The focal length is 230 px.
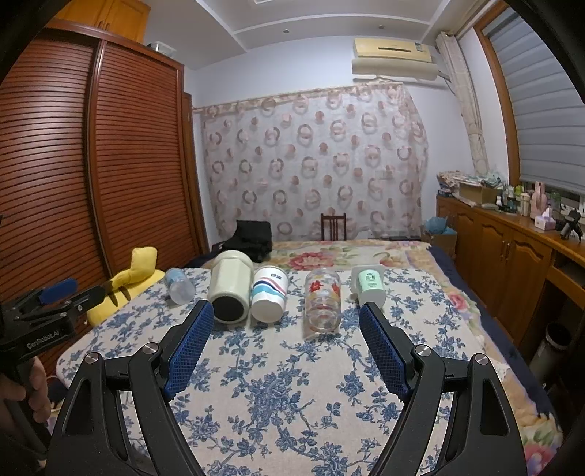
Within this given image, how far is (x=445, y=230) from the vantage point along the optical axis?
1608 mm

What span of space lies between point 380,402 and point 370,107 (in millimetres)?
2238

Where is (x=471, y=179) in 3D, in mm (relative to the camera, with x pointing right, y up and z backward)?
(1408, 478, -1238)

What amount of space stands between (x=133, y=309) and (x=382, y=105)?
231.4 centimetres

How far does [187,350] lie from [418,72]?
2.510 metres

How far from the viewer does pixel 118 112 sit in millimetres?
714

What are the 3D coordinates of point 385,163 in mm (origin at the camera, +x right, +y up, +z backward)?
(928, 742, -1876)

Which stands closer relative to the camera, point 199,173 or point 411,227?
point 411,227

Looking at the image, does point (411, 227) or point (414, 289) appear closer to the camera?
point (414, 289)

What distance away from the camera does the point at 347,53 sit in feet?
5.280

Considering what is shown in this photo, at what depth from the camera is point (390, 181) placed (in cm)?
191.3

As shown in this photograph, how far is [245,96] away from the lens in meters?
1.957

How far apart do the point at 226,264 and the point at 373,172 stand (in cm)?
192.4

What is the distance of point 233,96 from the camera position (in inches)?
77.83

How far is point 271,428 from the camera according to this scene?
169mm

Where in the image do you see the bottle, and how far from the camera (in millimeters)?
(179, 286), 409 millimeters

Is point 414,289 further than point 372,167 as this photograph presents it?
No

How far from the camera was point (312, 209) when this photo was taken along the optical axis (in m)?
2.170
